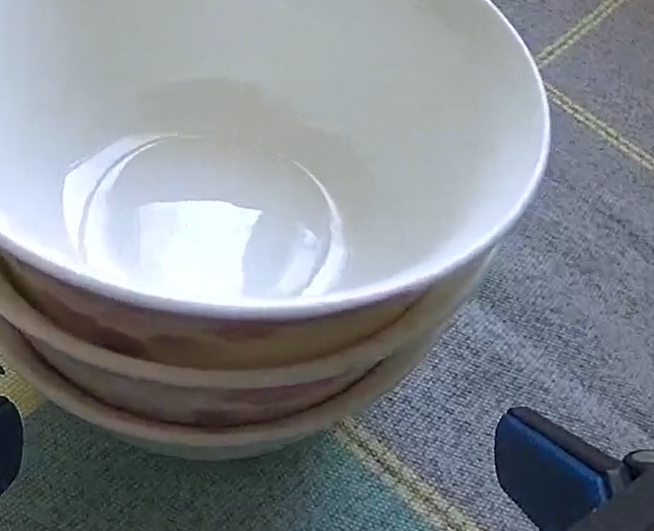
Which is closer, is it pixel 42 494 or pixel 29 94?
pixel 29 94

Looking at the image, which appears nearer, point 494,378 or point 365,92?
point 365,92

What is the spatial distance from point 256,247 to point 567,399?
3.92 inches

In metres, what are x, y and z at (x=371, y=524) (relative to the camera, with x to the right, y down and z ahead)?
(0.011, 0.062, 0.168)

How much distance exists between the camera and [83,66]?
0.144 m

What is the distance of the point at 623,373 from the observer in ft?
0.658

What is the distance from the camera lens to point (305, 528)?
0.165 m

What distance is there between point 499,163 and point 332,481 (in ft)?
0.286

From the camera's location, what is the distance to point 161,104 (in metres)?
0.156

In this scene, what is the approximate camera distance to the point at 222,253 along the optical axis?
15.0 cm

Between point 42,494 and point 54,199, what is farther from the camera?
point 42,494

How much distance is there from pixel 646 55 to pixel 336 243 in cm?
21.6

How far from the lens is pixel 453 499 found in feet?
0.572

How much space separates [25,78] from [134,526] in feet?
0.336

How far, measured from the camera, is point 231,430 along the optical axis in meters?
0.124

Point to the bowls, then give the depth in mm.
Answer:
[10, 134], 128 mm

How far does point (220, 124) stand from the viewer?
15.9 cm

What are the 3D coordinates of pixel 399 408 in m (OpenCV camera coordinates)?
(0.019, 0.037, 0.187)
